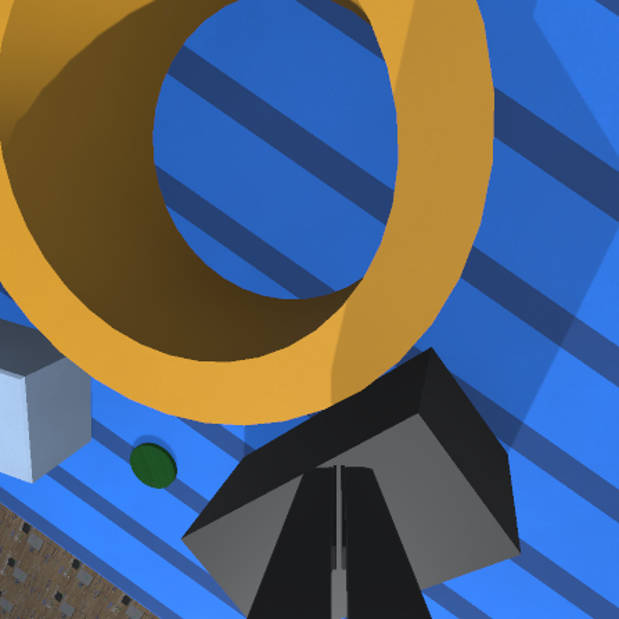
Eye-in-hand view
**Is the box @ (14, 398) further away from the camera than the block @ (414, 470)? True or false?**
True.

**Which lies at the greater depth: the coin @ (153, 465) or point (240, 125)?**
The coin @ (153, 465).

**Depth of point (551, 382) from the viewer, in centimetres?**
12.3 cm.

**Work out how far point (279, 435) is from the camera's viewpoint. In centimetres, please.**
15.5 cm.

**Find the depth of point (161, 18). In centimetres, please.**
11.5 cm.

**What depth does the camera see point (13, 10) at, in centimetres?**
8.8 cm.

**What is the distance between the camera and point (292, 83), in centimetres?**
12.3 cm.

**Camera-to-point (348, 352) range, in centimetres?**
8.6 cm.

